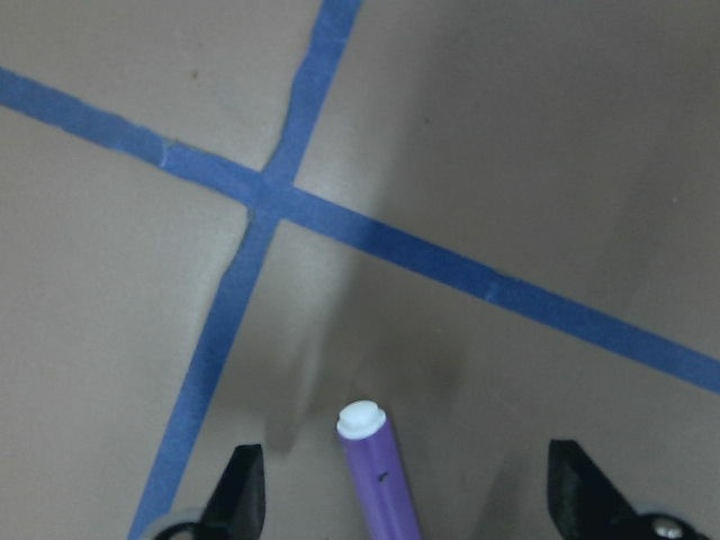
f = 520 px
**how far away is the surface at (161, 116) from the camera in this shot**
146 millimeters

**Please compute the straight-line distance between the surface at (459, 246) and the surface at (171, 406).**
102 millimeters

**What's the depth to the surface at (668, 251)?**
155 millimeters

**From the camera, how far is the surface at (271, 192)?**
151 millimeters

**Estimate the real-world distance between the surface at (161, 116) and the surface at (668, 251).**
152 millimeters

